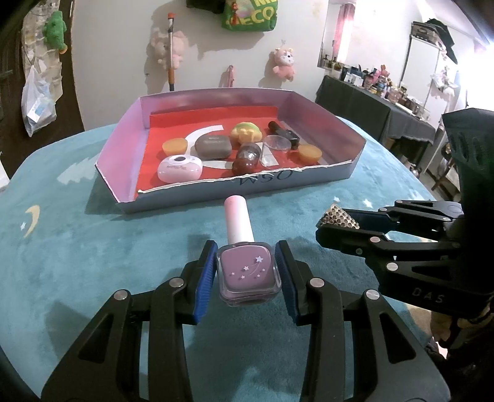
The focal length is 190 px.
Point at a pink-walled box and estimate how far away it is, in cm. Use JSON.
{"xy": [318, 127], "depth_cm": 31.1}
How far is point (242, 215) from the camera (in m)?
0.13
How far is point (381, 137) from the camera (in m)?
0.91
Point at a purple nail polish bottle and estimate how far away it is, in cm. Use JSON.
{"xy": [247, 270], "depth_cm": 10.1}
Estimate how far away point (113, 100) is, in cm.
90.5
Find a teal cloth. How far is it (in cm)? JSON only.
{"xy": [270, 353], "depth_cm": 10.4}
